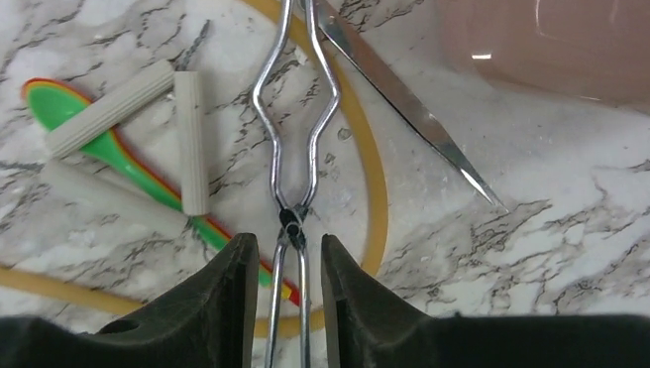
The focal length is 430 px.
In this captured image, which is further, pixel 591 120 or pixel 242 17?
pixel 591 120

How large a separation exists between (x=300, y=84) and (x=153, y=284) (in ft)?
0.355

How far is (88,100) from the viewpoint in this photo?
6.37 inches

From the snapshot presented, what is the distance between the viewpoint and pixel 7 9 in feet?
0.512

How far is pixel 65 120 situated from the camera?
0.511ft

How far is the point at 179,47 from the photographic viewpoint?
0.547 ft

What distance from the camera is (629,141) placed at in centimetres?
19.9

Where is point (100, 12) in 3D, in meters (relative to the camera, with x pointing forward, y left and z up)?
(0.161, 0.086, 0.066)

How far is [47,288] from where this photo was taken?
7.09 inches

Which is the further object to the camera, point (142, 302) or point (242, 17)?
point (142, 302)

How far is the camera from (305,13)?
170mm

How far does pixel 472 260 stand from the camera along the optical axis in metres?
0.203

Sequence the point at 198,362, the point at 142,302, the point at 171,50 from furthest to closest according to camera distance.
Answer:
the point at 142,302 > the point at 171,50 > the point at 198,362

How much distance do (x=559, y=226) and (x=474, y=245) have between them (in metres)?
0.041

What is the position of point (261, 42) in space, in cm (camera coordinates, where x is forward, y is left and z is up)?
(17.1, 2.6, 5.6)

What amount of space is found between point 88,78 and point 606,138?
22.3 cm

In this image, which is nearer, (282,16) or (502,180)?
(282,16)

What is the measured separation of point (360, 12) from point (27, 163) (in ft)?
0.487

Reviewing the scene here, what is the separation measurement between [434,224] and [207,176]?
0.102 metres

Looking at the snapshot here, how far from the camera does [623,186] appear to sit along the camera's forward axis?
204 millimetres

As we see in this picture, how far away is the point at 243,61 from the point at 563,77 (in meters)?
0.136

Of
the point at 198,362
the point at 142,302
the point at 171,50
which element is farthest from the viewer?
the point at 142,302

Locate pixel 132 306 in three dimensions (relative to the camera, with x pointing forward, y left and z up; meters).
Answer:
(0.187, 0.086, -0.054)
